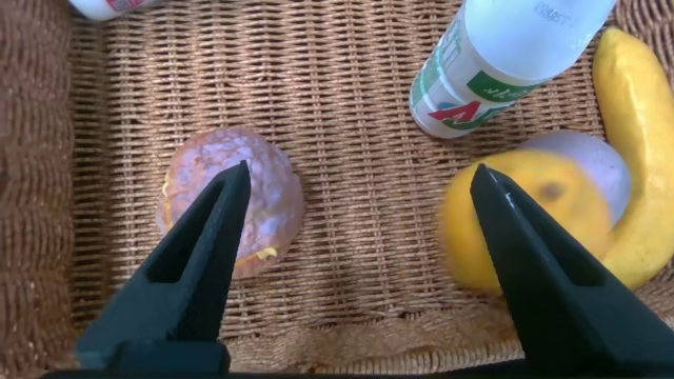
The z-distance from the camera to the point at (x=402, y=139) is 0.228 m.
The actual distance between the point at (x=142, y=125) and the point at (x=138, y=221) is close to 0.059 m.
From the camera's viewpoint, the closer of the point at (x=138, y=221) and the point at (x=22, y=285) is the point at (x=22, y=285).
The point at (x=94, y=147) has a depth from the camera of 0.202 m.
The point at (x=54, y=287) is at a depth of 0.174 m.
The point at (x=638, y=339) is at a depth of 0.065 m.
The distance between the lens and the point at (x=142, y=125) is 0.208 m.
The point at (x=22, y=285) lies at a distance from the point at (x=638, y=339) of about 0.221 m.
